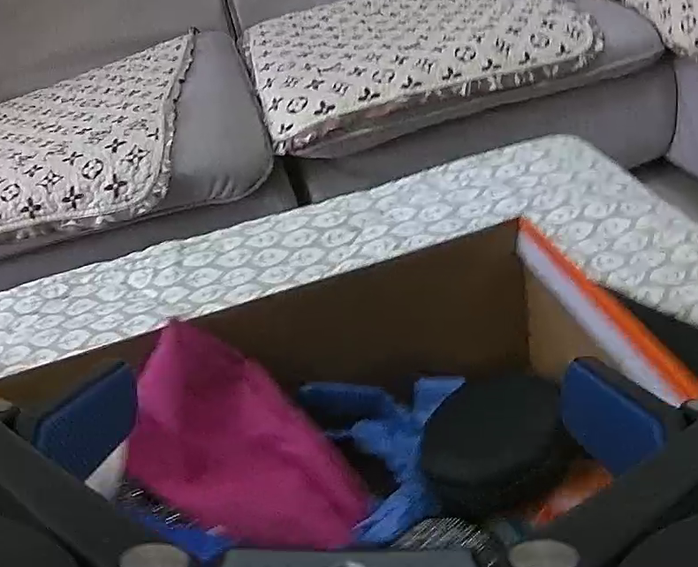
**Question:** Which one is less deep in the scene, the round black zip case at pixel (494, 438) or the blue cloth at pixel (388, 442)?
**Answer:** the round black zip case

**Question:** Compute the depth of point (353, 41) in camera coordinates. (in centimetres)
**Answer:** 88.6 cm

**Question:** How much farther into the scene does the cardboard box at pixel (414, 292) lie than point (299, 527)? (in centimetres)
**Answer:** 4.1 cm

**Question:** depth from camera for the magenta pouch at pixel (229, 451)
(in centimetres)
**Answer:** 24.2 cm

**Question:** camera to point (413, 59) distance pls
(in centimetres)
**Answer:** 78.5 cm

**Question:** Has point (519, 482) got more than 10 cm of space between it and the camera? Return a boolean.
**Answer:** true

